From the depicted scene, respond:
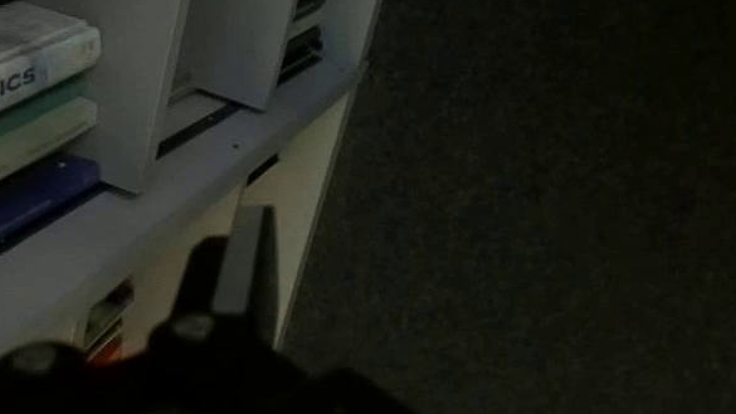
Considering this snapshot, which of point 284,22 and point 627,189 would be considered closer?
point 284,22

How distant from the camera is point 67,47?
0.672 m

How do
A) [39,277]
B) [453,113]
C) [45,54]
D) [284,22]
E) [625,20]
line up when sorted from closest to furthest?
[39,277], [45,54], [284,22], [625,20], [453,113]

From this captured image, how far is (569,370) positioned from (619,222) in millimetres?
297

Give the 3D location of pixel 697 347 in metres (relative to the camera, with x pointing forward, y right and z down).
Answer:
(1.524, 0.566, 0.240)

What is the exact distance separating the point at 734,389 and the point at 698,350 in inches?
3.61

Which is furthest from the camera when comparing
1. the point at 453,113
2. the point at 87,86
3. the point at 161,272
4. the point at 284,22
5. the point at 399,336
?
the point at 399,336

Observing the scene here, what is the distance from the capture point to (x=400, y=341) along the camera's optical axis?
1.644m

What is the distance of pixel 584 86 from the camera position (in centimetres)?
141.8

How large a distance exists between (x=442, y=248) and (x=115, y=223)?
925 millimetres

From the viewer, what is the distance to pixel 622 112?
1419 mm

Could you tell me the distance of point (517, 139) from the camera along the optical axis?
57.92 inches

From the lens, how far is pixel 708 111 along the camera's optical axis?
1.388 meters

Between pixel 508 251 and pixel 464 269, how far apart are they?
8.8cm

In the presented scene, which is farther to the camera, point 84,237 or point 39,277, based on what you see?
point 84,237

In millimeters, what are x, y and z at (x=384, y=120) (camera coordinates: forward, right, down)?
(1512, 28, -154)

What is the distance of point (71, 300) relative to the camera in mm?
610

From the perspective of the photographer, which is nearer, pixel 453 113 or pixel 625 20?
pixel 625 20

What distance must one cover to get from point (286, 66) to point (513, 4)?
397mm

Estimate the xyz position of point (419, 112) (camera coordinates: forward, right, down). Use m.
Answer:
(1.493, 0.089, -0.165)

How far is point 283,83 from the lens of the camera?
4.073 feet

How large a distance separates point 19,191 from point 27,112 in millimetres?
62

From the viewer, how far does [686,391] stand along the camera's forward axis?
5.103 ft
